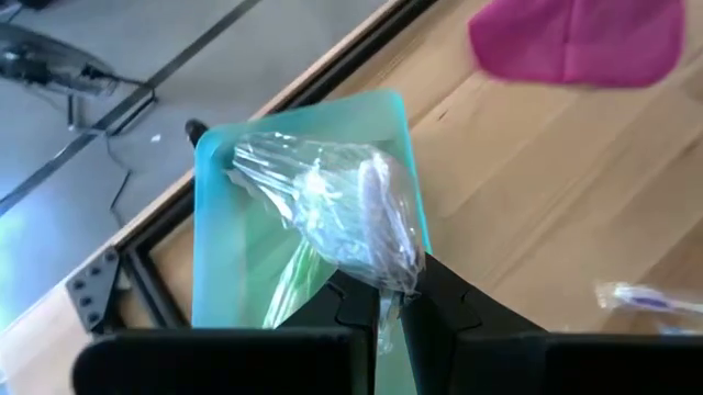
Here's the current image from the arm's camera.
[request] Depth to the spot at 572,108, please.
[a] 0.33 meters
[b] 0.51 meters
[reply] [a]
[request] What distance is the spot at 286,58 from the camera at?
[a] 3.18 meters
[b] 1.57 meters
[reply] [b]
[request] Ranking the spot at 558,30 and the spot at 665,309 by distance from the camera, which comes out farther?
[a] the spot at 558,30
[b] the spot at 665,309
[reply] [a]
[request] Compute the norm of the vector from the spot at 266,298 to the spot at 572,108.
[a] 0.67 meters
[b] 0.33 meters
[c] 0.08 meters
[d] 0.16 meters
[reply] [b]
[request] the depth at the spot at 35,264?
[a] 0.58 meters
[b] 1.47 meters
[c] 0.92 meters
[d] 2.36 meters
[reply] [b]
